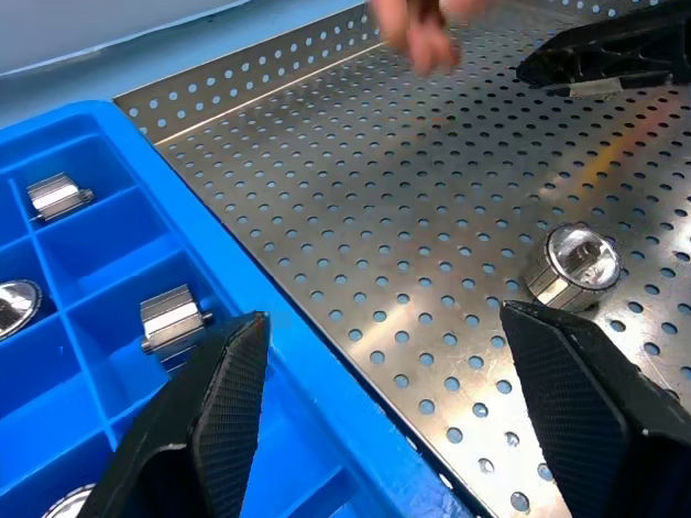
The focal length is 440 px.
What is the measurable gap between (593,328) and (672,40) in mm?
174

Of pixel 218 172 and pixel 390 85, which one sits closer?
pixel 218 172

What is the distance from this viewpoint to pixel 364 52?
1.474ft

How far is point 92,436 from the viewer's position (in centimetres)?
13.8

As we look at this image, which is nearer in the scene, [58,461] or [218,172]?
[58,461]

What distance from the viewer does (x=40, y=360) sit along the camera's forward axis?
0.180m

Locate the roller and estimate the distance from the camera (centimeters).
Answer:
(573, 265), 21.3 centimeters

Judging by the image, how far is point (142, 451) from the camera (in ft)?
0.203

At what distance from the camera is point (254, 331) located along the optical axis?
0.321ft

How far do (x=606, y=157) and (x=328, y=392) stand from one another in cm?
28.9

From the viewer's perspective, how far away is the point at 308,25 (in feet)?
1.279

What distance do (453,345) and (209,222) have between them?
0.442ft

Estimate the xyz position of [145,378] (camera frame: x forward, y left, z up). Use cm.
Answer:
(19.8, 9.2, -5.6)

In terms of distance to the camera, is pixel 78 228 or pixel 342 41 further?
pixel 342 41

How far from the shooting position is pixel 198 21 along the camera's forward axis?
0.612 meters

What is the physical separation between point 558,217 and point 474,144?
0.309 feet

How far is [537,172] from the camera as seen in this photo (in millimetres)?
304

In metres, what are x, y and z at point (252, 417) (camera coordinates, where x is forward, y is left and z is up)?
(0.092, 0.020, -0.034)
